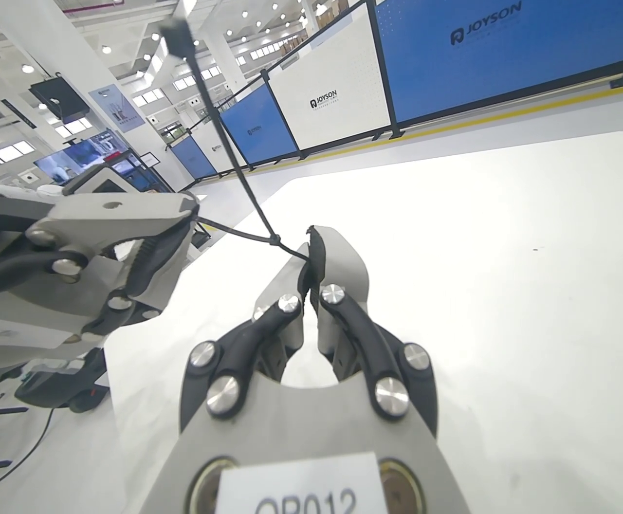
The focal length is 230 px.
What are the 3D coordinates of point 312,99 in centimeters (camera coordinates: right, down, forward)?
(-2.1, -160.7, 241.6)

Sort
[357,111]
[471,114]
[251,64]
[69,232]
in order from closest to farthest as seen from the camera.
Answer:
[69,232], [471,114], [357,111], [251,64]

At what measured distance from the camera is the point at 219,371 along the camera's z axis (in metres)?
0.06

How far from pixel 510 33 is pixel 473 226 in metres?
2.12

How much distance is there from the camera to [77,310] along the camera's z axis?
0.336ft

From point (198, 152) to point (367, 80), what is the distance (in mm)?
3696

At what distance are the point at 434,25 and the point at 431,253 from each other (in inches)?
86.77

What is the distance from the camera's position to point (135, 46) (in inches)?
183.27

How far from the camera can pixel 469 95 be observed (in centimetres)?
175.3

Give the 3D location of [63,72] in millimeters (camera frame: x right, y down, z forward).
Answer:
(-4042, -2765, 3431)

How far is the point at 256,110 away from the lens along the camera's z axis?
2906 millimetres

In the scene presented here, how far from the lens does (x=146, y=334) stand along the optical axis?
36.0 cm

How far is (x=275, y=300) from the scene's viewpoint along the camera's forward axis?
91 millimetres

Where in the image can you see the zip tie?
(228, 146)

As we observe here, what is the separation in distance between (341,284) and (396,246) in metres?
0.21

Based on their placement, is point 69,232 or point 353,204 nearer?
point 69,232

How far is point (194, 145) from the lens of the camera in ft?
14.07

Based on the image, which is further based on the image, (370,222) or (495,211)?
(370,222)
